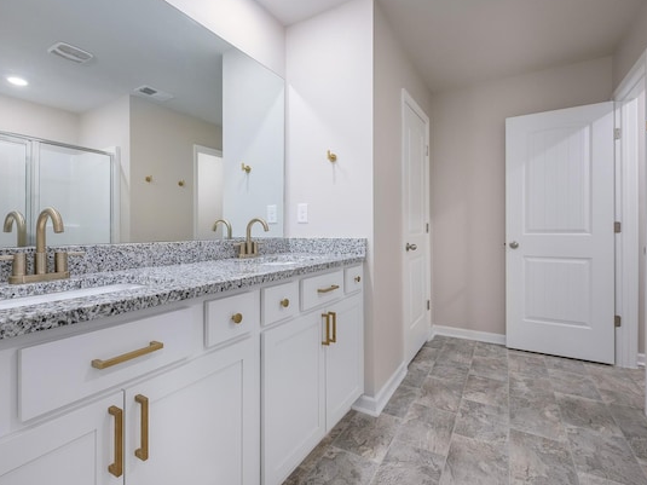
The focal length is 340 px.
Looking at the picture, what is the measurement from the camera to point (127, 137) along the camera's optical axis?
130 centimetres

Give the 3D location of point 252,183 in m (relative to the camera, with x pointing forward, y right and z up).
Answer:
(1.96, -0.42, 0.35)

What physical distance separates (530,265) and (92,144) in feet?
10.0

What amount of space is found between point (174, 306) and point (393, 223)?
1.62 m

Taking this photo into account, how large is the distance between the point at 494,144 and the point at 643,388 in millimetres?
2028

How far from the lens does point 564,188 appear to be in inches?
105

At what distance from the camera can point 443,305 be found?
3263 millimetres

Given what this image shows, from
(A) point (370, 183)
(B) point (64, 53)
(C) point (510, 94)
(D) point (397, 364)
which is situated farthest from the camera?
(C) point (510, 94)

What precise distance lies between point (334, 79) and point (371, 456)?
1989 mm

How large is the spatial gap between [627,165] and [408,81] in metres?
1.69

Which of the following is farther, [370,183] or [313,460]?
[370,183]

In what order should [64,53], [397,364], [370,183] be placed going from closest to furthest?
1. [64,53]
2. [370,183]
3. [397,364]

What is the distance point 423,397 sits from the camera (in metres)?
2.07

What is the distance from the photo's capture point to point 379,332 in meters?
1.98

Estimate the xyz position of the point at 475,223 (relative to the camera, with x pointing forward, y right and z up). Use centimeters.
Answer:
(311, 138, 18)

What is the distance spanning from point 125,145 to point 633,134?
3262mm

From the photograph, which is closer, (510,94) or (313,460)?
(313,460)

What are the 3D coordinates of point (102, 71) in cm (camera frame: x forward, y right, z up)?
(121, -82, 63)

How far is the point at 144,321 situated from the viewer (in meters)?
0.75

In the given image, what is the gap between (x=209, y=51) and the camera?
1.64m

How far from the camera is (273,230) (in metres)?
2.11

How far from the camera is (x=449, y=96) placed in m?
3.19

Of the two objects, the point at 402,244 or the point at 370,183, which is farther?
the point at 402,244
